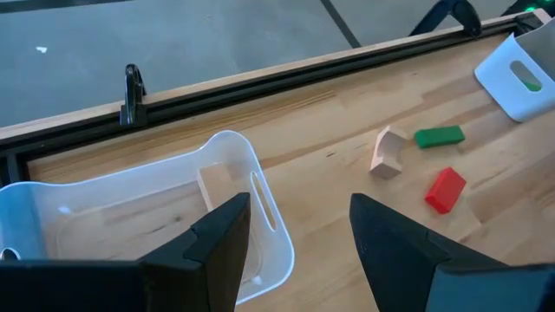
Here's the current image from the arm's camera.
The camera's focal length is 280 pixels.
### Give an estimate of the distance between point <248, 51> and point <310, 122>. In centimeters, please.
That's roughly 135.3 centimeters.

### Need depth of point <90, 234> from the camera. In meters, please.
0.270 meters from the camera.

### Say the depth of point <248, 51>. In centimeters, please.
Roughly 159.4 centimeters.

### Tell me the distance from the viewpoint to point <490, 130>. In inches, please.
Approximately 18.0 inches.

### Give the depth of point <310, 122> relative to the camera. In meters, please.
Depth: 0.382 meters.

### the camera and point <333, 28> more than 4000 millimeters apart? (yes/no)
No.

